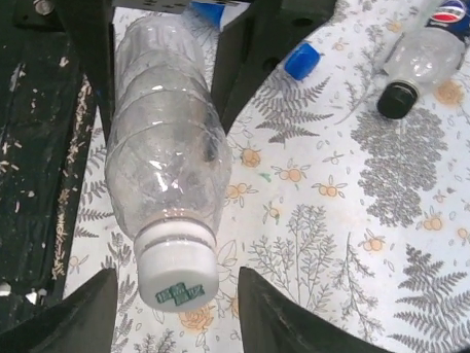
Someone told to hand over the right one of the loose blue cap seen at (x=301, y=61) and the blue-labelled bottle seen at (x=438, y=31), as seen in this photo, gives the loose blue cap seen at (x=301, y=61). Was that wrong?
yes
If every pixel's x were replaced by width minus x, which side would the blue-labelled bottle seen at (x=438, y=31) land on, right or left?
left
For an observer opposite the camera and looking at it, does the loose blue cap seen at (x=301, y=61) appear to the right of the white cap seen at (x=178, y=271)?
no
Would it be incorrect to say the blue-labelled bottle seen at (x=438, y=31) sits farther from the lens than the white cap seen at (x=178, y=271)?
no
